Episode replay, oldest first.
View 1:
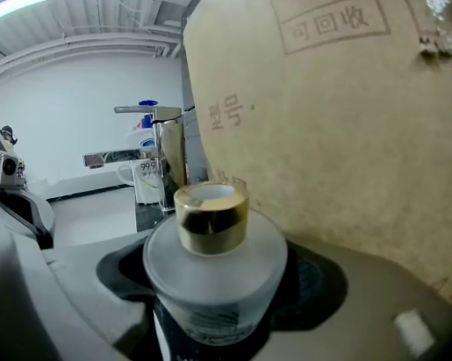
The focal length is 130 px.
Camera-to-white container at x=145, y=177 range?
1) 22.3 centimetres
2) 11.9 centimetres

1

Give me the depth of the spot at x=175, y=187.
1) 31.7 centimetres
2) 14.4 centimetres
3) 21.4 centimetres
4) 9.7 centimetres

3

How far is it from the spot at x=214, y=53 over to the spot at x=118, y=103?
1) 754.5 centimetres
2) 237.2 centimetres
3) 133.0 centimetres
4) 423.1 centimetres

2

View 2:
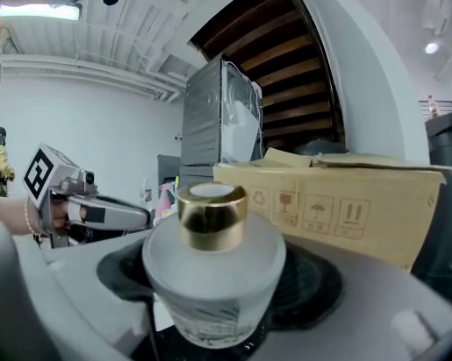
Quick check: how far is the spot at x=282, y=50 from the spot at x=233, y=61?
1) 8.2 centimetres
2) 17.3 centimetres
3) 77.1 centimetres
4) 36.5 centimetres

3

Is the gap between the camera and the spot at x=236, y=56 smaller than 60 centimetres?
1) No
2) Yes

1

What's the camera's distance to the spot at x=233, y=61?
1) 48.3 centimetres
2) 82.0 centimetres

2

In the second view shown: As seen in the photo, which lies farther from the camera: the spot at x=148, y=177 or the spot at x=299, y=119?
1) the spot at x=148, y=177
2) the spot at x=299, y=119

1

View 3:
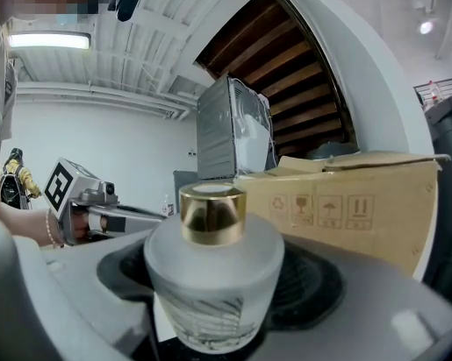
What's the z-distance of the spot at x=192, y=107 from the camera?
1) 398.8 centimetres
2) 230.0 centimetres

2

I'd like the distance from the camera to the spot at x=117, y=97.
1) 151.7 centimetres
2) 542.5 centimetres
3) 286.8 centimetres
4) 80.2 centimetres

1

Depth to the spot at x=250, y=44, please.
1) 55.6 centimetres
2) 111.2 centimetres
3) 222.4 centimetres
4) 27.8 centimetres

2

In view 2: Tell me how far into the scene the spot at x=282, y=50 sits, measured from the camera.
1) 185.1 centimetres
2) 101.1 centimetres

2

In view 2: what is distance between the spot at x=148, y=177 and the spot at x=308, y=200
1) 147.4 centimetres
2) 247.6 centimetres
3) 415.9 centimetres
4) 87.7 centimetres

2

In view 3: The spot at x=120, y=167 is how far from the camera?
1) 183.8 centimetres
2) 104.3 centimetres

1

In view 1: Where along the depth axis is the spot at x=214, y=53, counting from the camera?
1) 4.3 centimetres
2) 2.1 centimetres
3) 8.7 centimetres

3

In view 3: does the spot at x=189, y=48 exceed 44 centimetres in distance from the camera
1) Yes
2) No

1

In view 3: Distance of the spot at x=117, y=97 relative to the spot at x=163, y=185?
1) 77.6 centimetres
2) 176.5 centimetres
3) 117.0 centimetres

2

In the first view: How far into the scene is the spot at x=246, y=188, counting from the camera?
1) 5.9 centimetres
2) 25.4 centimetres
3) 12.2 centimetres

3

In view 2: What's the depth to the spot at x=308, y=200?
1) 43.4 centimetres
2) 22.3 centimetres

2

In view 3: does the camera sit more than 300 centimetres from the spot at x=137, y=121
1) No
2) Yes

1

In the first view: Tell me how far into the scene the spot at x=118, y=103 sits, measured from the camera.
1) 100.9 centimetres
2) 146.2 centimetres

2

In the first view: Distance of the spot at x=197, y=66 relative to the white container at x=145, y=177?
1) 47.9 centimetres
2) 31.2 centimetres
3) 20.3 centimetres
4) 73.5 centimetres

3

